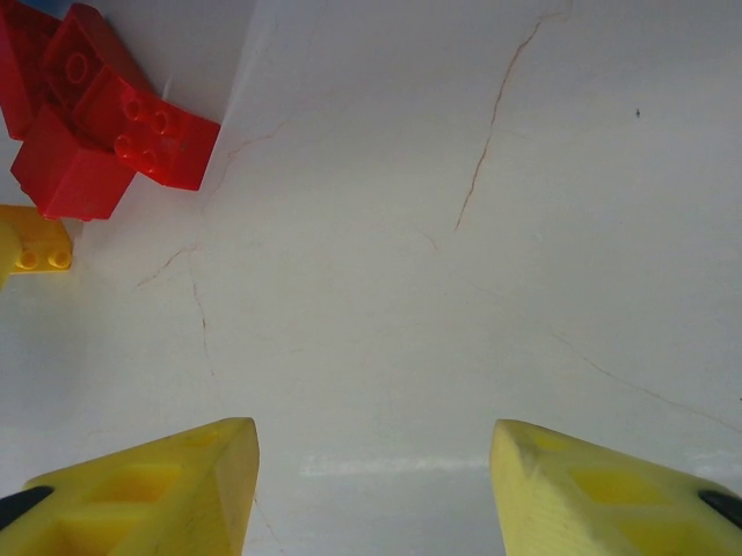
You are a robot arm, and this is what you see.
1. Lateral offset, tool tip to the red studded plastic brick @ (x=73, y=178)?
13.0 centimetres to the left.
2. Tell me how much farther the gripper must advance to line up with the red studded plastic brick @ (x=73, y=178).
Around 12.3 centimetres.
